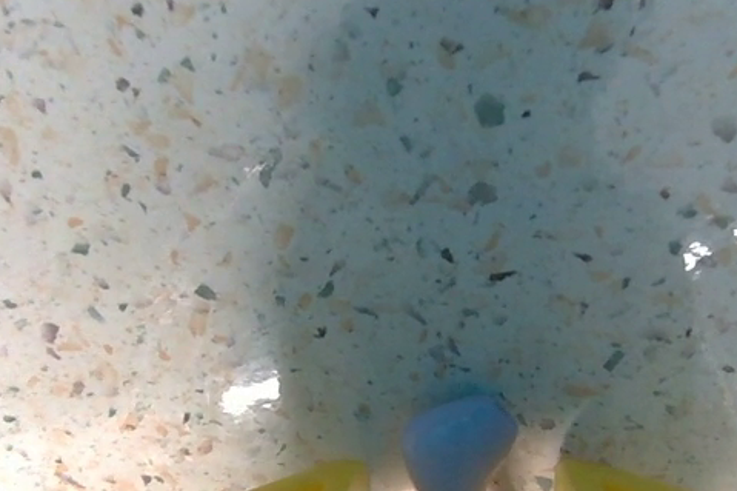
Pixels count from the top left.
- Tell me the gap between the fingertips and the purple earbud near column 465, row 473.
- 12 mm
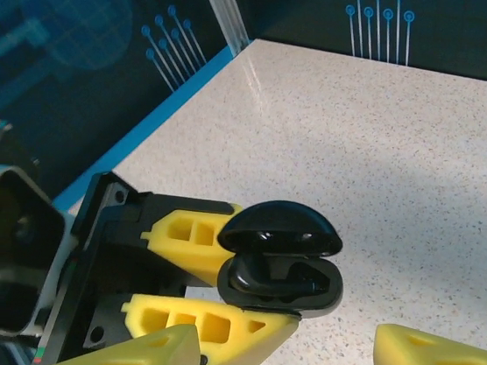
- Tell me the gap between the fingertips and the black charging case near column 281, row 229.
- 41 mm
